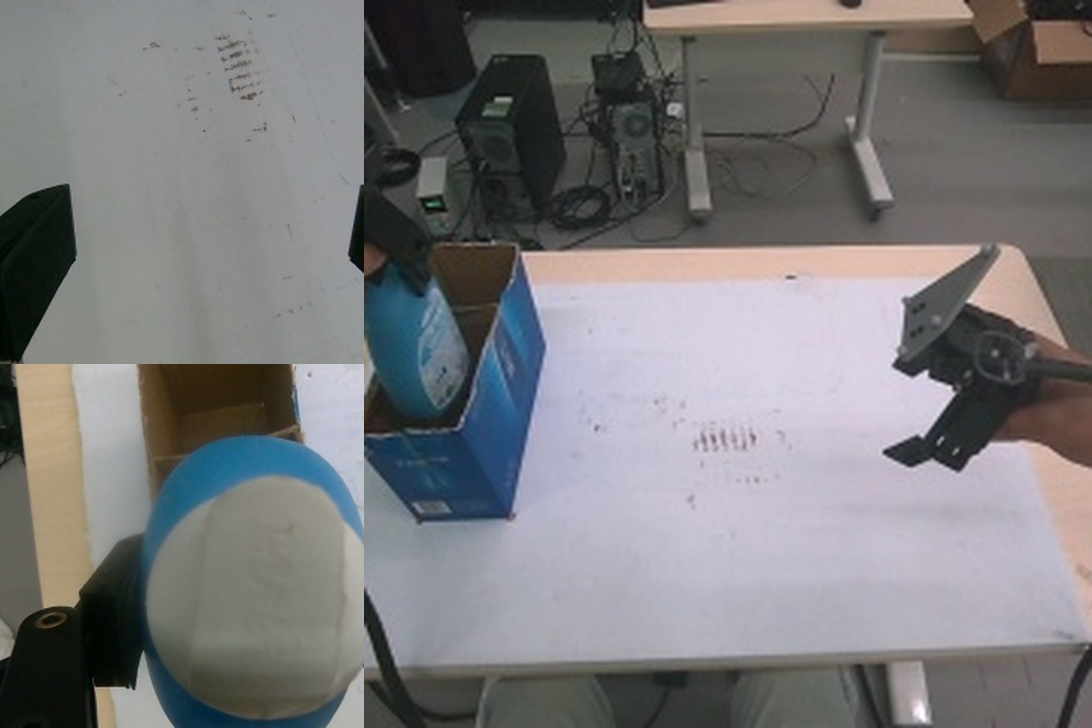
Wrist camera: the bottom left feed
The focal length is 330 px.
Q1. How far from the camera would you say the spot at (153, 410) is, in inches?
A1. ~10 inches.

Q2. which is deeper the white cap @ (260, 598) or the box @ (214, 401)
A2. The box.

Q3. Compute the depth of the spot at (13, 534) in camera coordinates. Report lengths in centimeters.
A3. ~118 centimeters.

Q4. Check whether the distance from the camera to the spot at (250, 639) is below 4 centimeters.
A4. Nope.

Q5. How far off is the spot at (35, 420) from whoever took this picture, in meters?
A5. ~0.44 meters.

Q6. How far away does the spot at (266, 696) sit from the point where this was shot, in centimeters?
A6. ~6 centimeters.

